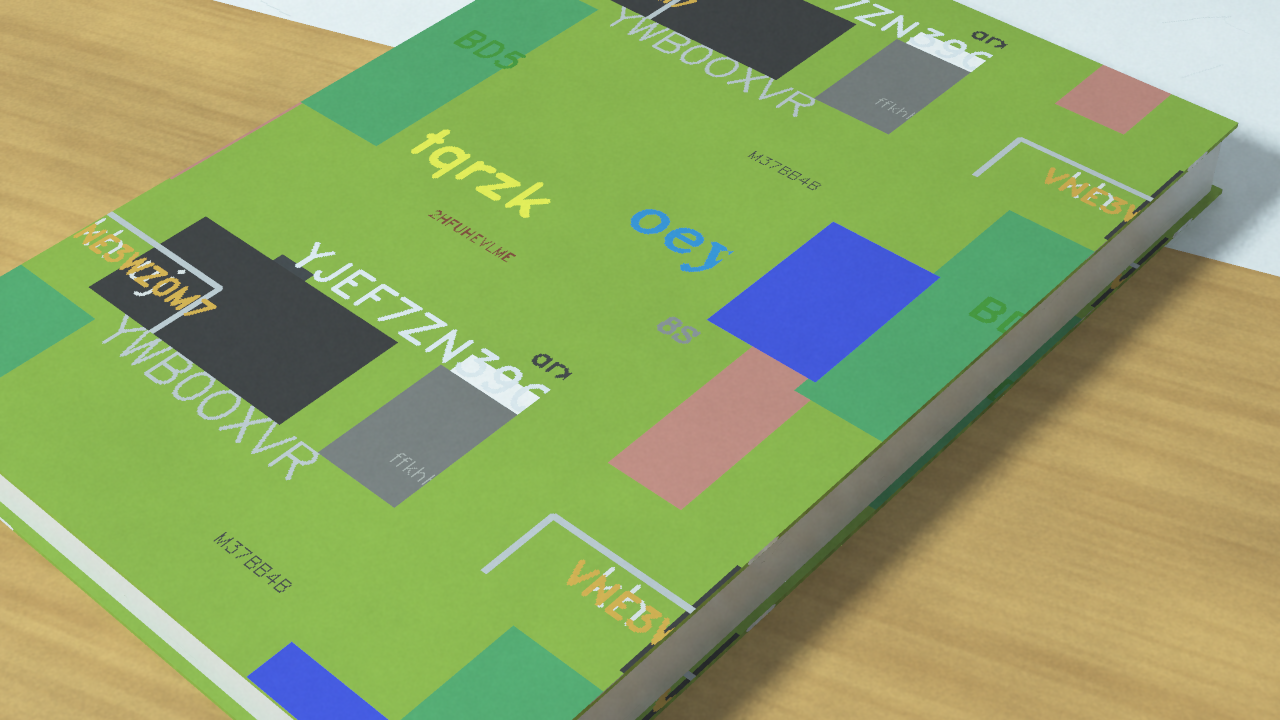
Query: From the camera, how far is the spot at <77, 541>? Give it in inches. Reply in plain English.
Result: Depth: 11.5 inches.
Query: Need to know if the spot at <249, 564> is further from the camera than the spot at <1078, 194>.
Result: No
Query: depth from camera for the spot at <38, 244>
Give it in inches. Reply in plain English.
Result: Estimated at 14.2 inches.
